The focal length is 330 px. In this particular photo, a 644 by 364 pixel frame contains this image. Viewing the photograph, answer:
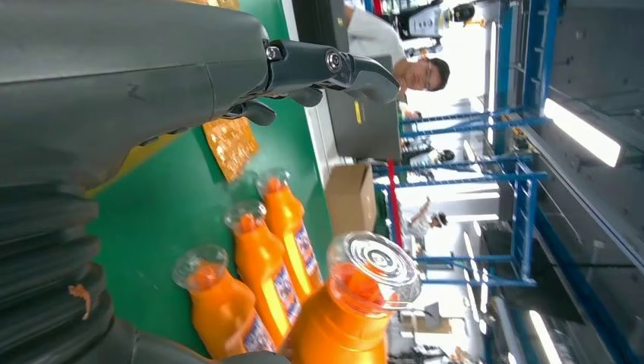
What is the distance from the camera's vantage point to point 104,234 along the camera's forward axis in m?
0.277
